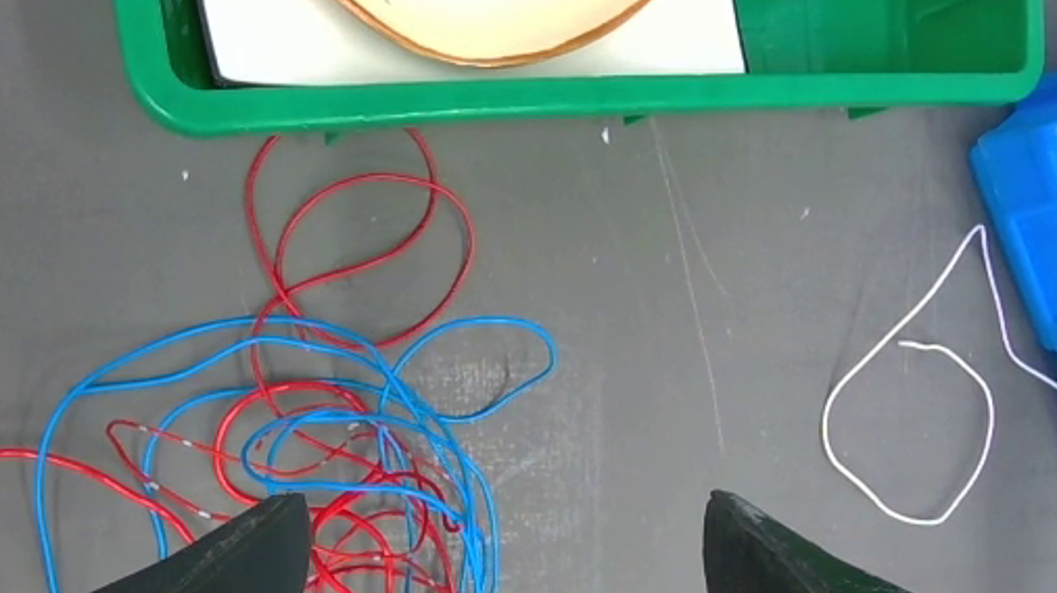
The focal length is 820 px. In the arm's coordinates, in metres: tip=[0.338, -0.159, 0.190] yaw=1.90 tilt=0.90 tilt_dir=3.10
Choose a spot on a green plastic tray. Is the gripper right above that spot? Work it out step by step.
Green plastic tray: pixel (928, 19)
Spot straight below the gripper: (315, 440)
Error right in the image ≈ 0.288 m
Error up in the image ≈ 0.190 m
Image right, in the arm's axes = (cos(yaw), sin(yaw)) = (cos(1.90), sin(1.90)) = (-0.323, 0.946)
Image up, in the arm's axes = (-sin(yaw), cos(yaw)) = (-0.946, -0.323)
Move = error right × image right + error up × image up = 0.288 × (-0.323, 0.946) + 0.190 × (-0.946, -0.323) = (-0.273, 0.211) m
New position = tip + move = (0.338, -0.159) + (-0.273, 0.211) = (0.065, 0.052) m
Distance to move = √((-0.273)² + 0.211²) = 0.345 m
Lined up (within 0.02 m)? 0.345 ≥ 0.02, so no
